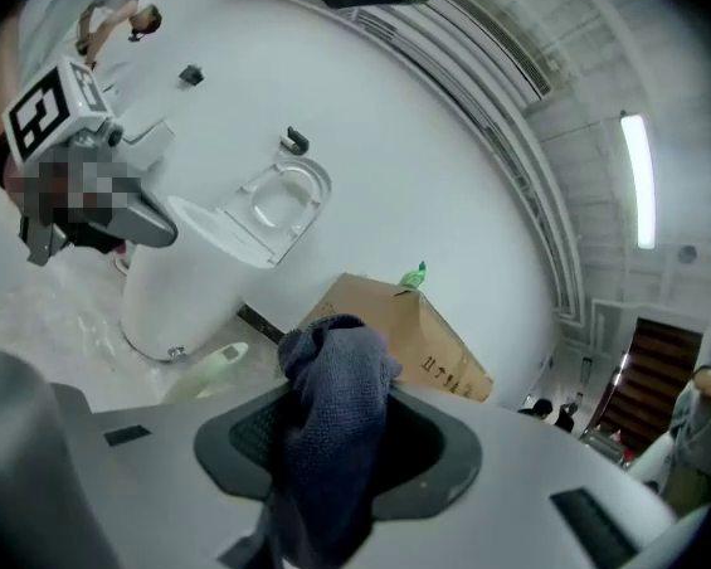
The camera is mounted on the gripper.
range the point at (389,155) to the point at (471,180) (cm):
83
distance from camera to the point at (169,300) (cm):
33
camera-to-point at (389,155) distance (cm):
121
